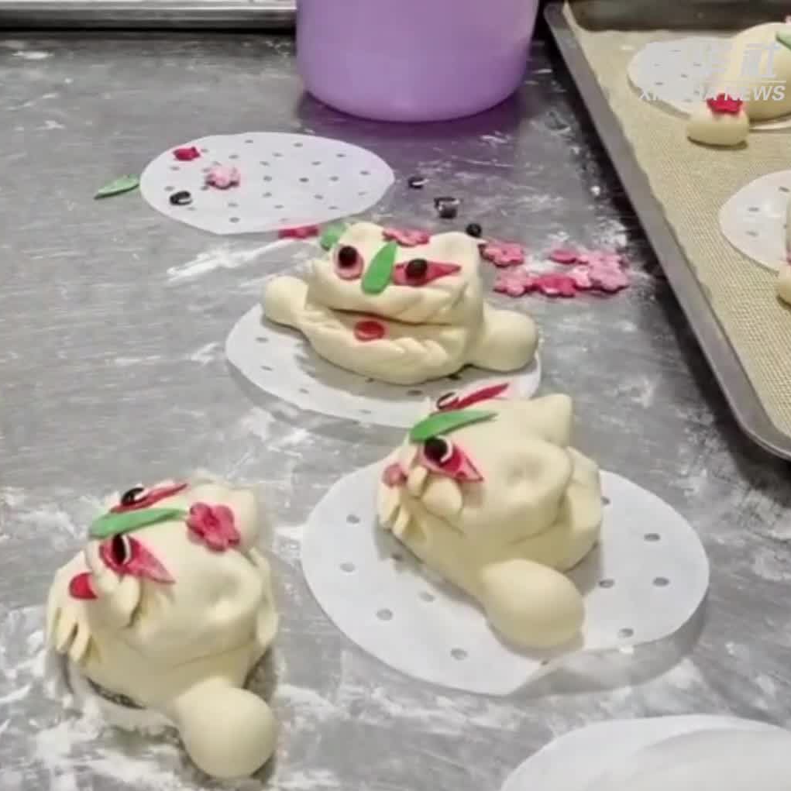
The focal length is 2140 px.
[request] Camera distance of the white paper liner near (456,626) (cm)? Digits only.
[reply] 83.8
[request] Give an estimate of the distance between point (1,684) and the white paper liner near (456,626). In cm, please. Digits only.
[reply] 17.9
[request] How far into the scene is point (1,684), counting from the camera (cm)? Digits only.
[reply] 82.5
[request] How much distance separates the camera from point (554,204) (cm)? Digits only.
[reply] 110.2
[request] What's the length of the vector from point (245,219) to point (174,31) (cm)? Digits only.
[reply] 27.3
